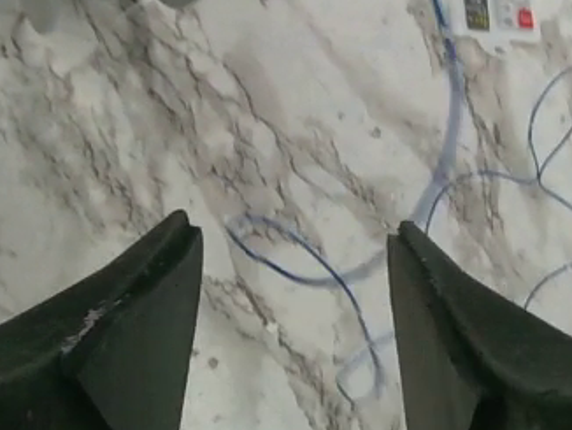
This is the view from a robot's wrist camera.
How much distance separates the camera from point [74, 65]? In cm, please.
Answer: ~36.7 cm
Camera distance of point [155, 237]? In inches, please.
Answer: ~5.3 in
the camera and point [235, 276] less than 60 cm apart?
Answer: Yes
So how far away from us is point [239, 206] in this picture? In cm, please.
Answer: ~39.2 cm
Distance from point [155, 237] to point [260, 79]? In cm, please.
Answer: ~28.0 cm
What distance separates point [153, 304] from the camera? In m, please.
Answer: ~0.112 m
